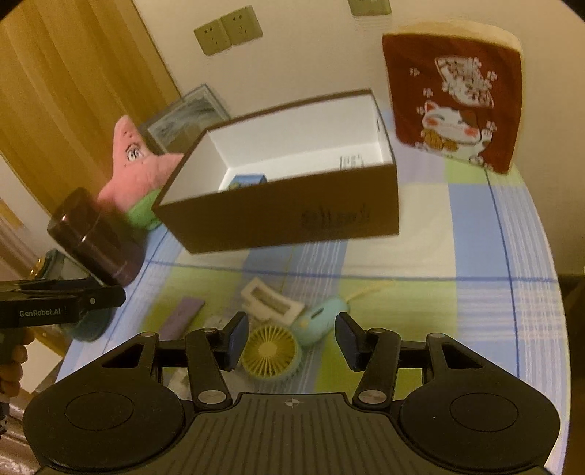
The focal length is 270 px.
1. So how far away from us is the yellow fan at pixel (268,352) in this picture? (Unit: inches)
10.6
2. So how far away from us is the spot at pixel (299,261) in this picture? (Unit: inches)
14.8
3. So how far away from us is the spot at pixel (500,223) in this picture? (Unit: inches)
11.9
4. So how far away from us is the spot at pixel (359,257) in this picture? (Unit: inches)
13.8
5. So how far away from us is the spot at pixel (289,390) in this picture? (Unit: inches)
10.7
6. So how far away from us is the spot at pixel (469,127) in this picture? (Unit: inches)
13.2
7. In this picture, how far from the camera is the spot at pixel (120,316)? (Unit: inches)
16.5
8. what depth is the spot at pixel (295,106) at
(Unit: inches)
17.8
